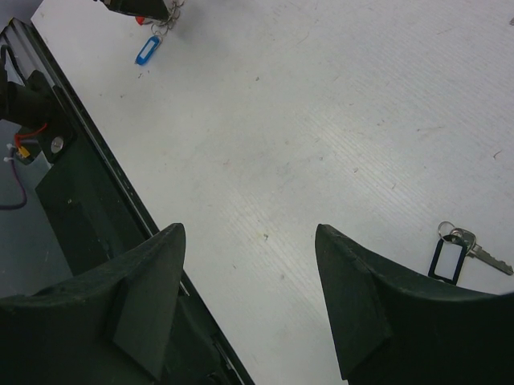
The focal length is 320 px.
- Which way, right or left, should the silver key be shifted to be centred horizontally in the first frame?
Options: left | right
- left
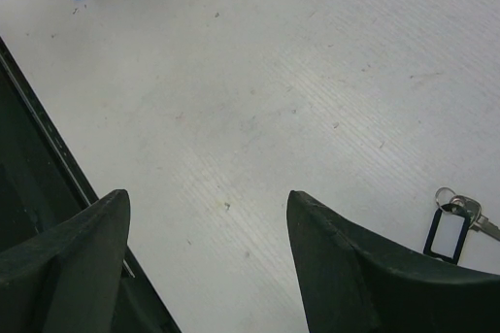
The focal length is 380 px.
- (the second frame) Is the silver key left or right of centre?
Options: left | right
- right
